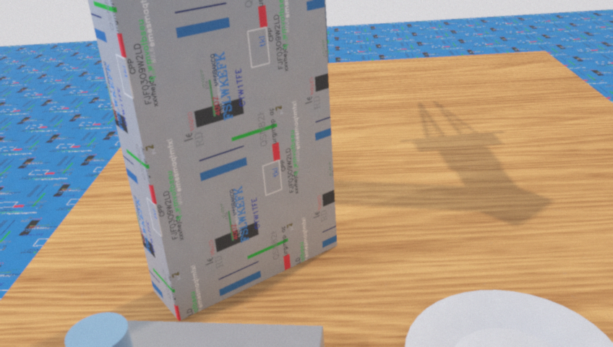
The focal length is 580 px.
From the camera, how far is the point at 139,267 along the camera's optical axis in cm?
59.5

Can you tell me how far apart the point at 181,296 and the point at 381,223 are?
0.238m

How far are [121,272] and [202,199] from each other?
0.533 ft

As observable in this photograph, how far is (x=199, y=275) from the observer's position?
0.513 metres

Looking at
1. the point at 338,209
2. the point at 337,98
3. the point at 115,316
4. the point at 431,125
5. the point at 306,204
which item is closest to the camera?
the point at 115,316

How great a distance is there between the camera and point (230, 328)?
470 millimetres

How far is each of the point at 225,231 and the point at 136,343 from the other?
0.116 meters

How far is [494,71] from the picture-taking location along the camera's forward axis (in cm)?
109.9

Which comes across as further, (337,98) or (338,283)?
(337,98)

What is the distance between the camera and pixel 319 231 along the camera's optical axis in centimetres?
58.4

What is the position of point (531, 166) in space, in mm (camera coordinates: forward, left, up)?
(738, -284, 9)

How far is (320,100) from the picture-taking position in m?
0.530

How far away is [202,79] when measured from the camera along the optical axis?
452 mm

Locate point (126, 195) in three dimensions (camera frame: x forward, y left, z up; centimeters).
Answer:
(74.2, 22.9, -2.8)

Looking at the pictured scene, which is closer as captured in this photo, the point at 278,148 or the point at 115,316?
the point at 115,316

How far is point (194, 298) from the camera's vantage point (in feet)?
1.699

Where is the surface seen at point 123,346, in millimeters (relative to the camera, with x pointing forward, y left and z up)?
(285, 89, -84)

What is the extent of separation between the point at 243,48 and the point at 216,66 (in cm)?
2.7

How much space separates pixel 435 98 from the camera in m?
0.986

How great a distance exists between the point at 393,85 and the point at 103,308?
0.688m

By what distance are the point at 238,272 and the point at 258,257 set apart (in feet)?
0.076

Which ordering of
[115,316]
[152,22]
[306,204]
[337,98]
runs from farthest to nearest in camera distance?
[337,98] > [306,204] > [152,22] > [115,316]
